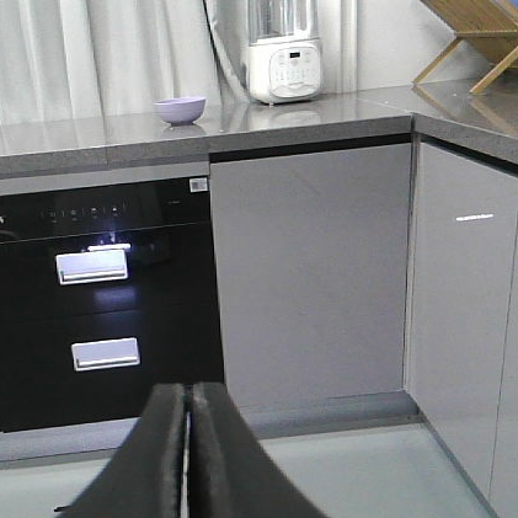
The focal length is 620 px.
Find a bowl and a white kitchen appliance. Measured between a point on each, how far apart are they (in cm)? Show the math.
Bowl: pixel (179, 111), depth ≈ 152.9 cm
White kitchen appliance: pixel (284, 46), depth ≈ 171.9 cm
Gap in the image plane ≈ 36.9 cm
Depth gap = 171.9 - 152.9 = 19.0 cm
Straight-line distance = √(gap in the image plane² + depth gap²) = √(36.9² + 19.0²) = 41.5 cm
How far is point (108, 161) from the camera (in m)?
1.372
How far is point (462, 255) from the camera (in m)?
1.217
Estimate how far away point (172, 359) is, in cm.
158.3
